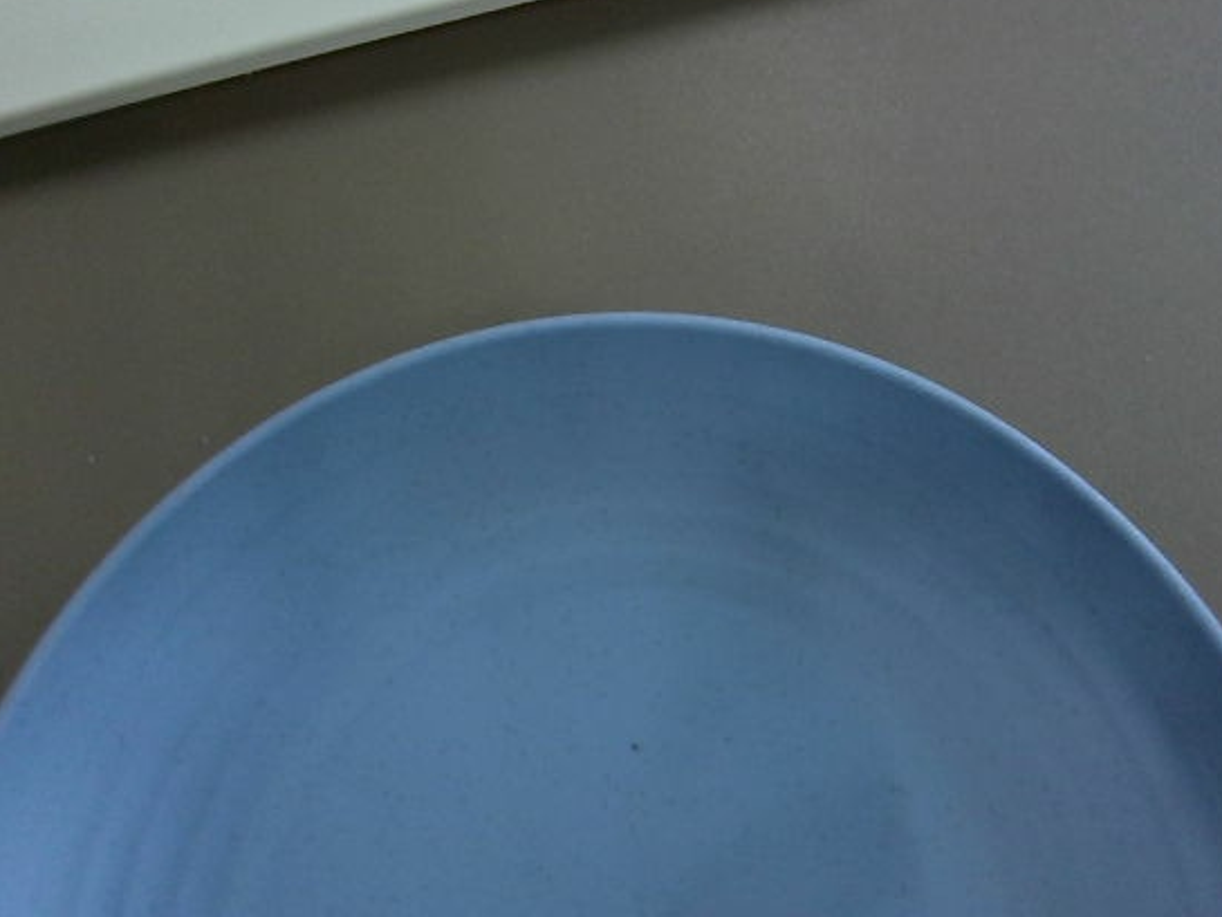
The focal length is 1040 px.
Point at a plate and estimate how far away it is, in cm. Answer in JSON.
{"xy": [590, 615], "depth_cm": 19.5}
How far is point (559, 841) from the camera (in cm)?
18.4
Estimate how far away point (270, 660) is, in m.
0.18
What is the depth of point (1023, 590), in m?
0.18
